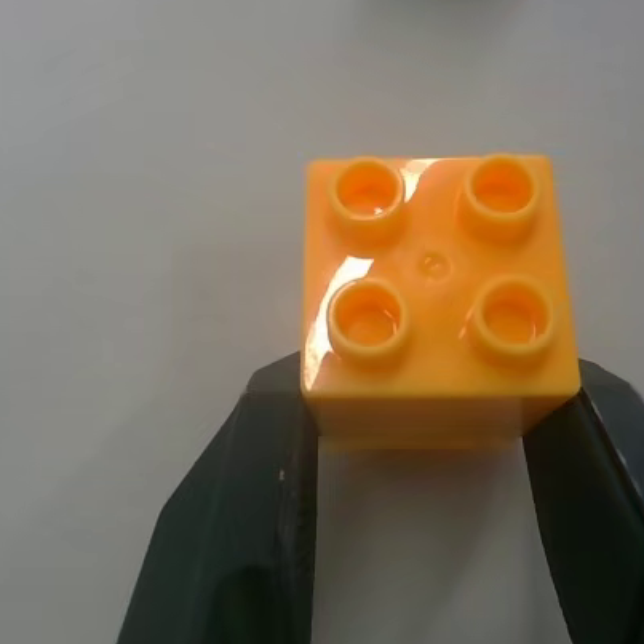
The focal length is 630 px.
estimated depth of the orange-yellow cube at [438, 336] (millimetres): 79
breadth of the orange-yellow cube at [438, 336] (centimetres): 3
